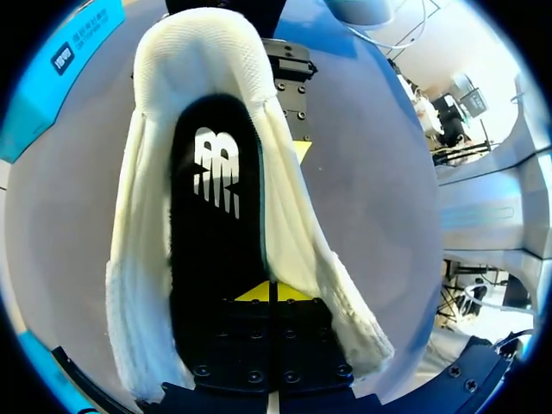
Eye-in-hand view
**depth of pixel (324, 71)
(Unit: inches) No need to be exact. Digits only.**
7

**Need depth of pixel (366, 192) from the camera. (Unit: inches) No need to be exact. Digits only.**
7

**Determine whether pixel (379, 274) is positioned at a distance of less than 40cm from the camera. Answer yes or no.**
yes

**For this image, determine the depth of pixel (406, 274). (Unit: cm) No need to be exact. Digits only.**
18

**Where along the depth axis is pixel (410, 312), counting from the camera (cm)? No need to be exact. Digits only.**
18

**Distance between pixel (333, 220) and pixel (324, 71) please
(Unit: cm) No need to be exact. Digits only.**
20

